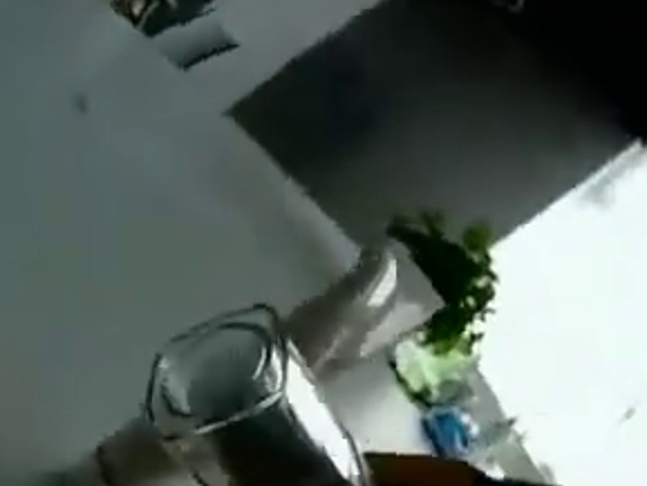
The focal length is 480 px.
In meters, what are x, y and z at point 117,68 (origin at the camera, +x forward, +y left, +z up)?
(0.655, 0.317, 0.277)

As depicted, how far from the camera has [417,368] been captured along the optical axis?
117.2 centimetres

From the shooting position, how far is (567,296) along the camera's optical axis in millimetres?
2410

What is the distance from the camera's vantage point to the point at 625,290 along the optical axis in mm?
2253

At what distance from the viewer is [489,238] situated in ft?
3.947

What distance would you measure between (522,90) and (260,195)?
287.4 cm

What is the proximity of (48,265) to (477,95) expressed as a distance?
11.332ft

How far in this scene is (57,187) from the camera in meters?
0.332

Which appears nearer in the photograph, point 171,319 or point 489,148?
point 171,319

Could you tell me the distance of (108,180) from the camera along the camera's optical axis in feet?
1.379

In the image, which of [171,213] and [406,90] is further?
[406,90]

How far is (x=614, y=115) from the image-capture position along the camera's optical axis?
275.4cm

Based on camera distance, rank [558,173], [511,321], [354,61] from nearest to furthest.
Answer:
[511,321], [558,173], [354,61]

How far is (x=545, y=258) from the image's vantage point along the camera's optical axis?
2.569 m

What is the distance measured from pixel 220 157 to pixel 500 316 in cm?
213.8

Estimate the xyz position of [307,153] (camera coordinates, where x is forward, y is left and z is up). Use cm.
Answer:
(362.5, 12.1, 69.1)

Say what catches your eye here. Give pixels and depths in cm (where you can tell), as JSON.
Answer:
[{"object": "pale bottle", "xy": [359, 310], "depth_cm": 15.0}, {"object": "white table", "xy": [57, 139], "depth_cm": 37.4}, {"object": "clear bottle", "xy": [247, 431]}, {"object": "green plant", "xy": [448, 285]}]

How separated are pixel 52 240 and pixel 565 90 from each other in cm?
349.6
